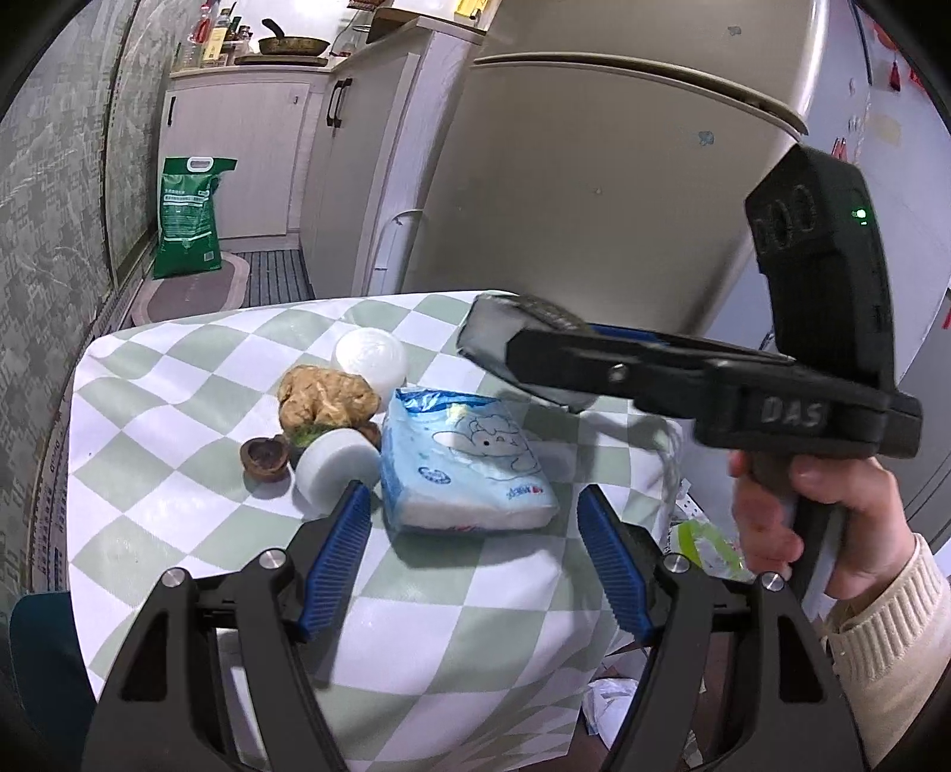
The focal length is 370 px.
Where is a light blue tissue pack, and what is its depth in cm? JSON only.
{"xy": [464, 464], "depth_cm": 12.0}
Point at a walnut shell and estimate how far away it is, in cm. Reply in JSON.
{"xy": [265, 455], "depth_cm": 12.4}
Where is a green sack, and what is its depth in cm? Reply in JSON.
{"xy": [188, 217], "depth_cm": 81.1}
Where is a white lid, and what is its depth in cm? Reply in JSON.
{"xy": [333, 470], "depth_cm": 11.0}
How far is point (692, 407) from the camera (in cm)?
7.6
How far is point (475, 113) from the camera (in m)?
0.334
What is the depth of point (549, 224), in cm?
27.7
